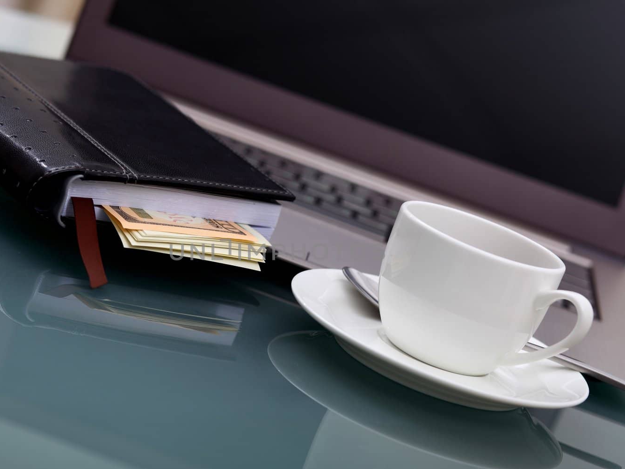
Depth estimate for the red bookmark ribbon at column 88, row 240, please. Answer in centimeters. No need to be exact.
I'd estimate 49 cm.
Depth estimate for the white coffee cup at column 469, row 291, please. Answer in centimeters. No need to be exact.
I'd estimate 46 cm.
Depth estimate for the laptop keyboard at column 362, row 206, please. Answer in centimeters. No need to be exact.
I'd estimate 70 cm.
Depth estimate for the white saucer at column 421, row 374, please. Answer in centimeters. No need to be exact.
I'd estimate 45 cm.
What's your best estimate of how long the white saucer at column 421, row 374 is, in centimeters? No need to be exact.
14 cm end to end.
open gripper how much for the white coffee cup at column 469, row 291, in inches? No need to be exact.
Roughly 3 in.
